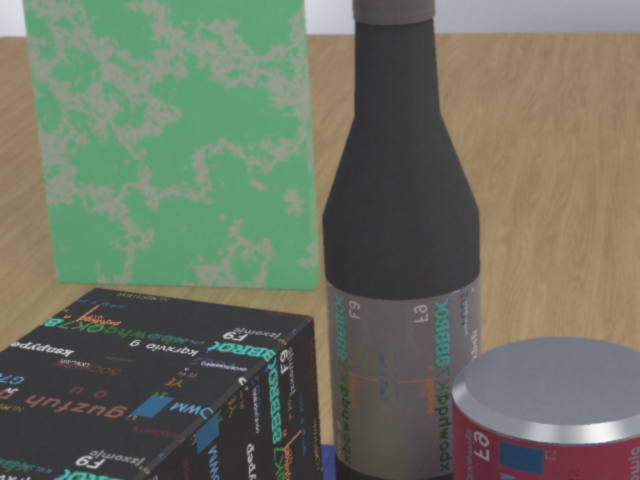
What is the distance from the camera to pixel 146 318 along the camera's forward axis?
0.30 metres

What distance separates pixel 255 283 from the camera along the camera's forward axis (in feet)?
9.33

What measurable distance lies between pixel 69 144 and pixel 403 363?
2.35m

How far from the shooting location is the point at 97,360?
28.1cm

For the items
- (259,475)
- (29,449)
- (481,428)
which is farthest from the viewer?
(481,428)

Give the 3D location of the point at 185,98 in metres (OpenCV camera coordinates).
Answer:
(-0.256, -0.269, 2.735)

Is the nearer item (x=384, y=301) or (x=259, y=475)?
(x=259, y=475)

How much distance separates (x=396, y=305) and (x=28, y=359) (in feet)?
0.85

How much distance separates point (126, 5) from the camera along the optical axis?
269.3cm

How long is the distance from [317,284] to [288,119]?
354 millimetres

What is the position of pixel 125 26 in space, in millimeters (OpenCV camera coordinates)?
(-367, -402, 2708)

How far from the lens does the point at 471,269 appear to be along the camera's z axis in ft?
1.76

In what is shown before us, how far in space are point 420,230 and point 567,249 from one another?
8.189 ft

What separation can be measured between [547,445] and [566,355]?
55 millimetres

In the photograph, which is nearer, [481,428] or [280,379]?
[280,379]

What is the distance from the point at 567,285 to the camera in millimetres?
2789

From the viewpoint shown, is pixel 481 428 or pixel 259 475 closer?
pixel 259 475

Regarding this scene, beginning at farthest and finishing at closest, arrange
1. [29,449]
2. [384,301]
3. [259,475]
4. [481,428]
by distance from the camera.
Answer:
1. [384,301]
2. [481,428]
3. [259,475]
4. [29,449]

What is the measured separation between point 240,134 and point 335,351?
7.236 ft

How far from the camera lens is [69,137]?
281.2 centimetres

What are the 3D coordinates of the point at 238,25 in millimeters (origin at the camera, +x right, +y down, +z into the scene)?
(-151, -398, 2664)

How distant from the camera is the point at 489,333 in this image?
2.60 meters

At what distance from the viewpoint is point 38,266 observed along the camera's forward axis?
3032 mm
